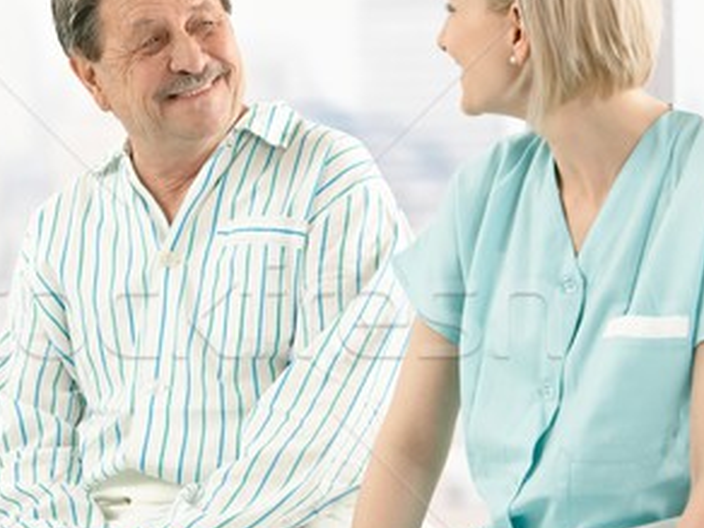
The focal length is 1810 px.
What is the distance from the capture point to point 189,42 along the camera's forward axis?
1.72 meters

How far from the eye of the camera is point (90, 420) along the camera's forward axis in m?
1.76

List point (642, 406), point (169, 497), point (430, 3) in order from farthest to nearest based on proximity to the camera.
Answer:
point (430, 3) > point (169, 497) > point (642, 406)

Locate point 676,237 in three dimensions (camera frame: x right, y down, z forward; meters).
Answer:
(0.24, -0.02, 1.36)

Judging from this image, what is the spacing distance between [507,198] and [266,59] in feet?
3.23

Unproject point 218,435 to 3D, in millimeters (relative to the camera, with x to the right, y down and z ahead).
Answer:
(-123, 158, 1664)

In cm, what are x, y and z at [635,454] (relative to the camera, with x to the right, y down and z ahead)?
(21, 14, 135)

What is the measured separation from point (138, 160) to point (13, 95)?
742 millimetres

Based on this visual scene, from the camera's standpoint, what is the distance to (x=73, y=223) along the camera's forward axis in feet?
5.86

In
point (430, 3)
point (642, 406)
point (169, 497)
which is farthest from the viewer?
point (430, 3)

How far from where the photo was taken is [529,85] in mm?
1418

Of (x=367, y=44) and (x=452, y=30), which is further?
(x=367, y=44)

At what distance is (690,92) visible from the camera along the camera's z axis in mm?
2326

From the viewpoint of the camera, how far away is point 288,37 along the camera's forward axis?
2426mm

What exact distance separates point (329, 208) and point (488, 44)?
1.06 ft

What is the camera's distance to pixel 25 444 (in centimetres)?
174

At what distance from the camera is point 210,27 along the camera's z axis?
1741 mm

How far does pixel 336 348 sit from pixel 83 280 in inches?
10.9

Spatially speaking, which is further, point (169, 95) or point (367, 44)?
point (367, 44)

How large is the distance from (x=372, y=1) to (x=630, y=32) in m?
1.07

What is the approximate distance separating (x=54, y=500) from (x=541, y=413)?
0.50 metres

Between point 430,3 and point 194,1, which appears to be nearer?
point 194,1

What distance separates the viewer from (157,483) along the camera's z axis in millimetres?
1684
